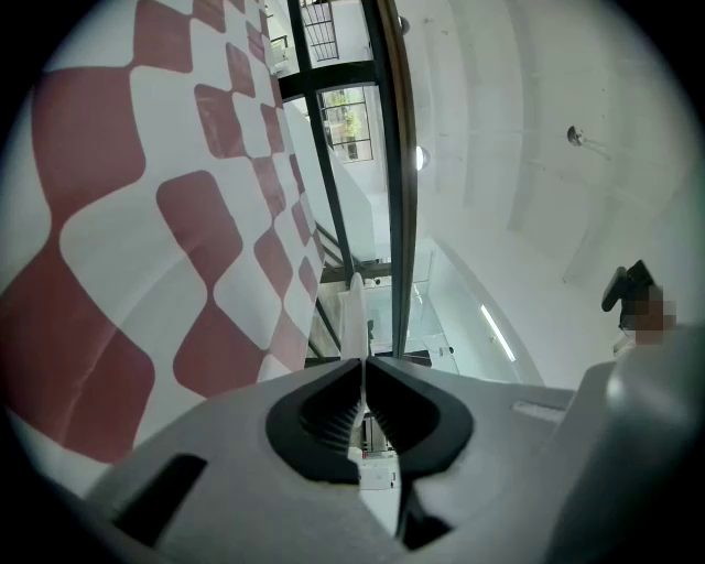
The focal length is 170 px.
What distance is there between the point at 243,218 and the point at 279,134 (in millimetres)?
214

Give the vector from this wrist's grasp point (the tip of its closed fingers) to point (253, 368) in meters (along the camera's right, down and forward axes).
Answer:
(-0.114, 0.038, 0.037)

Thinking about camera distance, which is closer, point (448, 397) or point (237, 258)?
point (448, 397)

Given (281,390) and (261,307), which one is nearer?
(281,390)

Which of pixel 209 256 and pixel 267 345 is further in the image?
pixel 267 345

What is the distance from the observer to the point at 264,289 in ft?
0.623

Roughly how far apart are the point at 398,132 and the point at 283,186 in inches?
12.66

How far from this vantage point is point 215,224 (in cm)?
12.0

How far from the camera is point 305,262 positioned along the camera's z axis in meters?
0.329

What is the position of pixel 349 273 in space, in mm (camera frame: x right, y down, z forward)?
(-23, -28, 647)

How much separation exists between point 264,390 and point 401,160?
0.511m

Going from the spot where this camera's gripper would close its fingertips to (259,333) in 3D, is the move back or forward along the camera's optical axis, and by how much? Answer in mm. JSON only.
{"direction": "forward", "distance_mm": 57}

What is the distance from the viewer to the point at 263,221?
0.197 meters

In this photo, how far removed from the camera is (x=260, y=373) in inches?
6.04

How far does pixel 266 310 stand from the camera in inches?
7.34

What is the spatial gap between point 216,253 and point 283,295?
12.1 cm

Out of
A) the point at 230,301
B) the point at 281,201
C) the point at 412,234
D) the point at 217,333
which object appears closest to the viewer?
the point at 217,333

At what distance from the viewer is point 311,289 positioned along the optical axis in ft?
1.130

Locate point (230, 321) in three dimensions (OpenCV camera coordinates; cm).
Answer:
(-11.5, 3.7, 13.0)

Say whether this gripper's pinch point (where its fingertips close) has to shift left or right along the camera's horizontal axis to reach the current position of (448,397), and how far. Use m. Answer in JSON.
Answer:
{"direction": "right", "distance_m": 0.032}

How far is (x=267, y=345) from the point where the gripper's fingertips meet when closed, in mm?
133

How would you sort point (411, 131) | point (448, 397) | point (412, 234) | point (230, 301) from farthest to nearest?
point (412, 234) > point (411, 131) > point (230, 301) > point (448, 397)

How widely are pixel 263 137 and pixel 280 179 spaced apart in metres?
0.073

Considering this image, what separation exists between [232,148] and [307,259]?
0.240 meters

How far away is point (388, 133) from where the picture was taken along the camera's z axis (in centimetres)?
34.0

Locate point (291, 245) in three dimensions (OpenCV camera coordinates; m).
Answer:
(-0.111, -0.062, 0.275)

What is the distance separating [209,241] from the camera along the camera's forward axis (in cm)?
11.5
